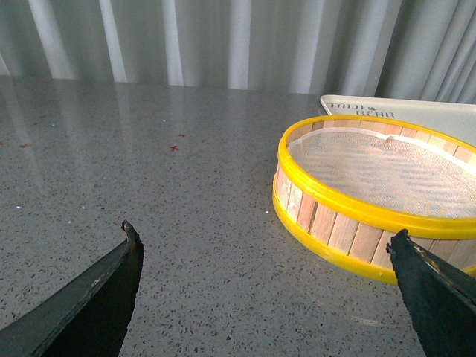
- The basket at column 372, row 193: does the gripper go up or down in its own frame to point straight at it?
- Down
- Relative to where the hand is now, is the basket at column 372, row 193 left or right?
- Right
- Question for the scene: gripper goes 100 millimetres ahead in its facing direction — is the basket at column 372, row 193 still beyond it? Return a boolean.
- True
